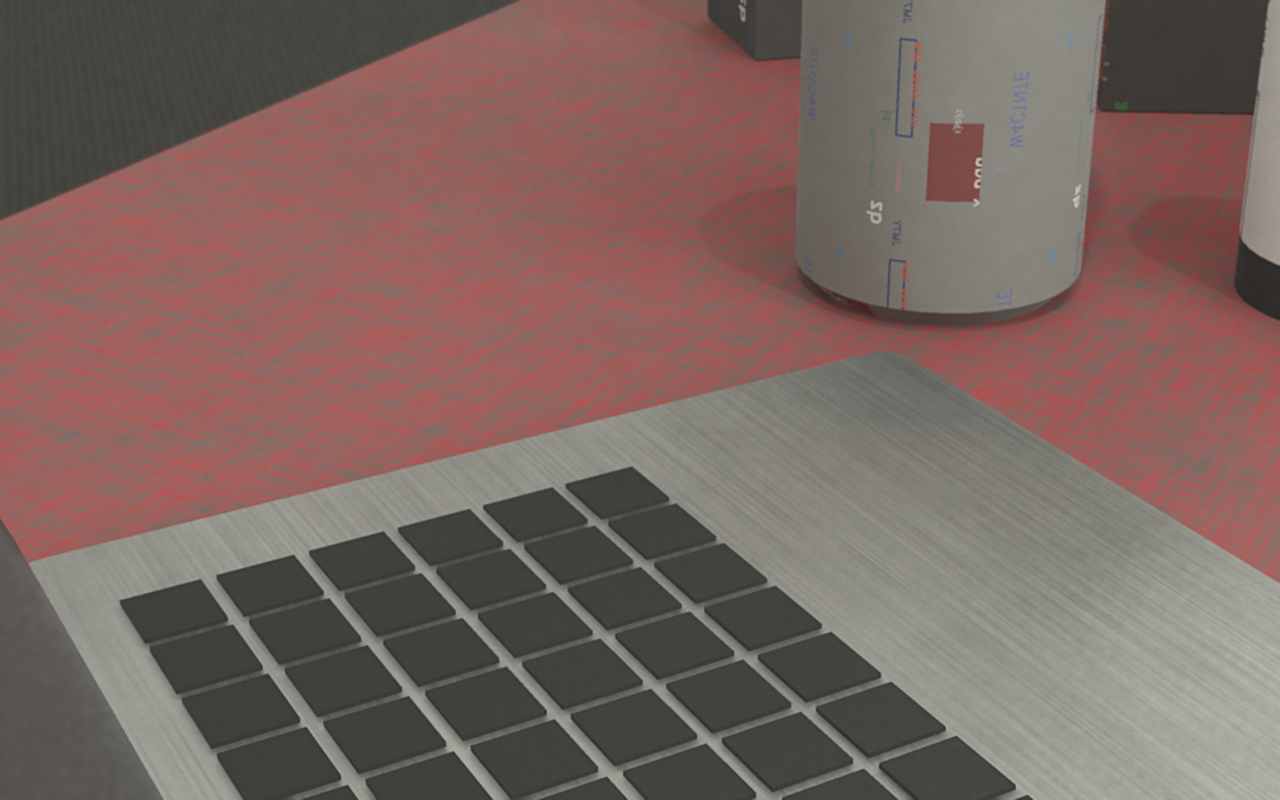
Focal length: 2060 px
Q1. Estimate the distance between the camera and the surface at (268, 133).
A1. Maybe 0.685 m.

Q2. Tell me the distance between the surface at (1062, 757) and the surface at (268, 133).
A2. Roughly 0.420 m.

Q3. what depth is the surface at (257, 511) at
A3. I'd estimate 0.424 m.

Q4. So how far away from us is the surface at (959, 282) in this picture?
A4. About 0.526 m.

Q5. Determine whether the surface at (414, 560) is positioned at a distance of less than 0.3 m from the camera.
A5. No

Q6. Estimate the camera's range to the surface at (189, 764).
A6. It's roughly 0.344 m from the lens.

